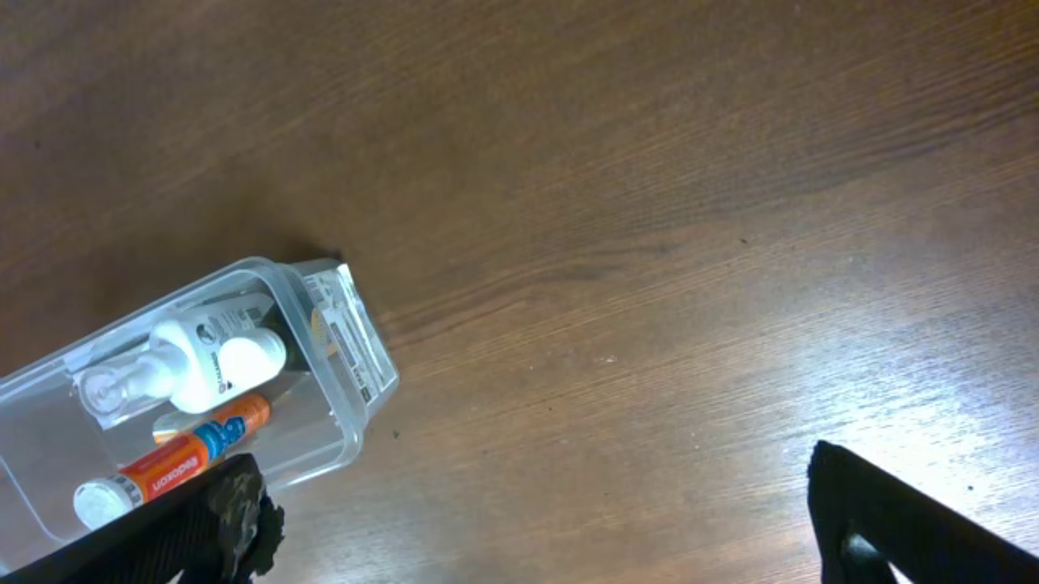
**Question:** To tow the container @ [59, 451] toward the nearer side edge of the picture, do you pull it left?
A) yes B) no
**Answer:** A

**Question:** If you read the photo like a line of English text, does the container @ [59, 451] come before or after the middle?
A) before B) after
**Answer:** A

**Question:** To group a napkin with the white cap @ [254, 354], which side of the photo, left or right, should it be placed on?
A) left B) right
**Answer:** A

